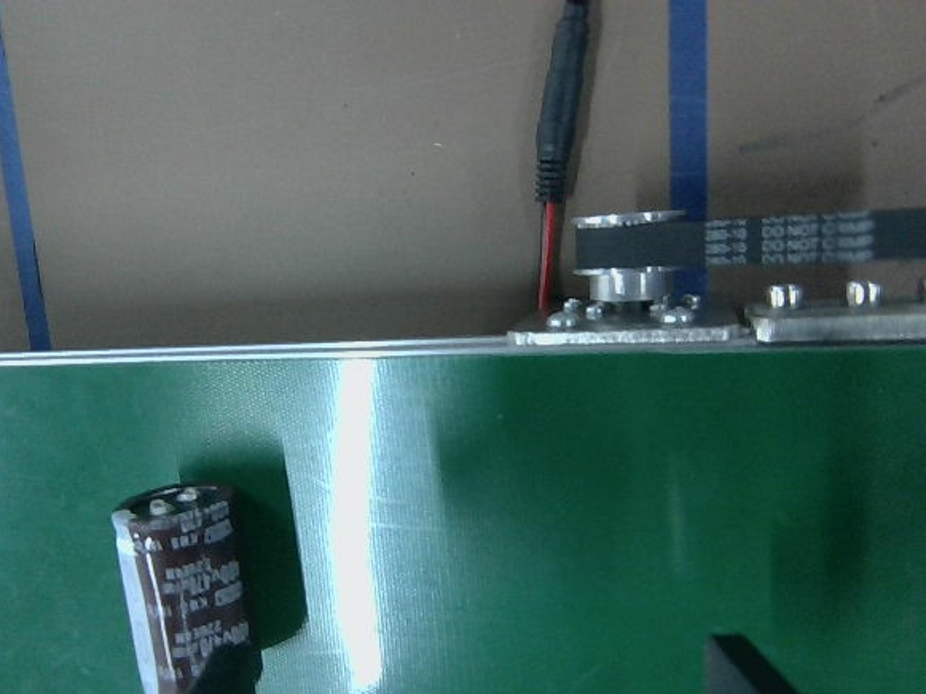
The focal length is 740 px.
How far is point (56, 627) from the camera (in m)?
0.228
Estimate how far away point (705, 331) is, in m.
0.156
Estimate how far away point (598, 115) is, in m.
0.214
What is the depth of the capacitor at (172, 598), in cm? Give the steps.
Real size ≈ 2.8 cm
Edges: (128, 605), (242, 588)
Size in pixels = √((242 − 128)² + (605 − 588)²) = 115 px
Depth = focal length × real size ÷ size in pixels = 740 × 2.8 ÷ 115 = 18.0 cm
